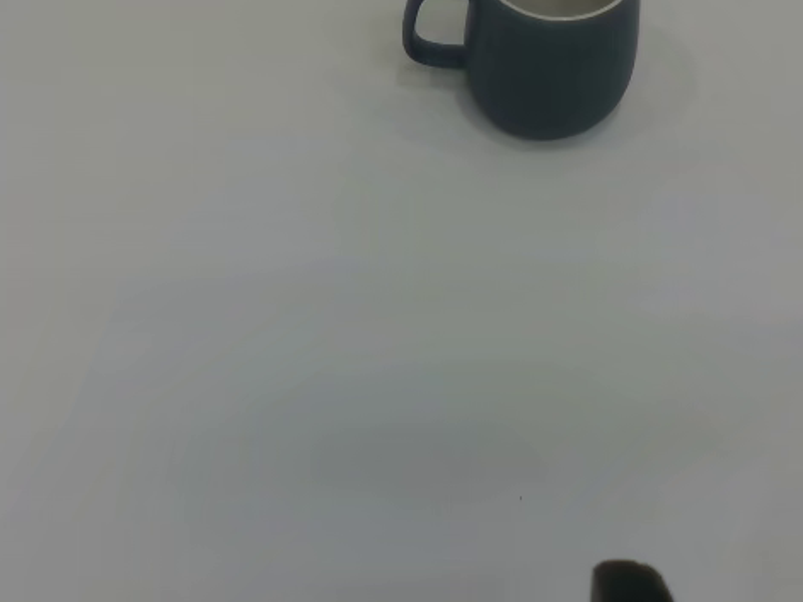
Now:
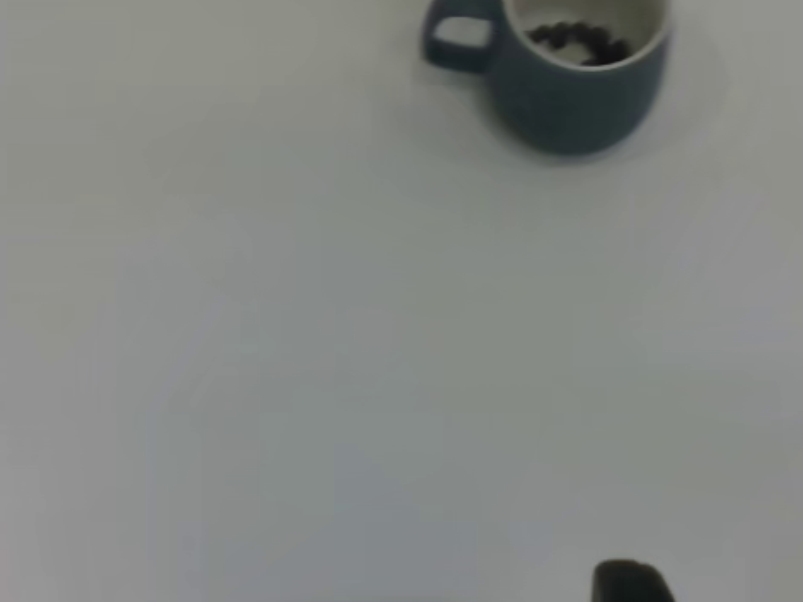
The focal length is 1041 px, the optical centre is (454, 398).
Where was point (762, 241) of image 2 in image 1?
[747, 208]
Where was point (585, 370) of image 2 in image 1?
[579, 330]
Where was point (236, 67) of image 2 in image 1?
[227, 77]
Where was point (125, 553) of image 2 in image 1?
[99, 521]
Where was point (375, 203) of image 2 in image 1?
[362, 187]
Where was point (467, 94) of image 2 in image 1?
[449, 95]
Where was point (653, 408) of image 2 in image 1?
[651, 363]
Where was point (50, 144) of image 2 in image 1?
[44, 145]
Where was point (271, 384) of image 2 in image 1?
[257, 352]
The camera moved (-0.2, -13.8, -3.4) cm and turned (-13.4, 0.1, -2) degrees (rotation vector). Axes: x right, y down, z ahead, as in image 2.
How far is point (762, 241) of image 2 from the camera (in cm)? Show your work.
Match in image 1: (747, 208)
Lens distortion: small
Corrected for the turn = (747, 208) rotated by (13.4, -0.1, 2) degrees = (778, -48)
Parallax in y = -48 - 241 = -289 px
Pixels from centre = -48 - 398 = -446 px
Depth = (focal length × move down - pixels from centre × move ahead) / parallax = (1041 × (-13.8) - (-446) × (-3.4)) / (-289) = (-14365.8 - 1516.4) / (-289) = -15882.2 / (-289) = 55.0 cm
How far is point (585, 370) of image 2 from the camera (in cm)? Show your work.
Match in image 1: (579, 330)
Lens distortion: small
Corrected for the turn = (579, 330) rotated by (13.4, -0.1, 2) degrees = (589, 82)
Parallax in y = 82 - 370 = -288 px
Pixels from centre = 82 - 398 = -316 px
Depth = (focal length × move down - pixels from centre × move ahead) / parallax = (1041 × (-13.8) - (-316) × (-3.4)) / (-288) = (-14365.8 - 1074.4) / (-288) = -15440.2 / (-288) = 53.6 cm
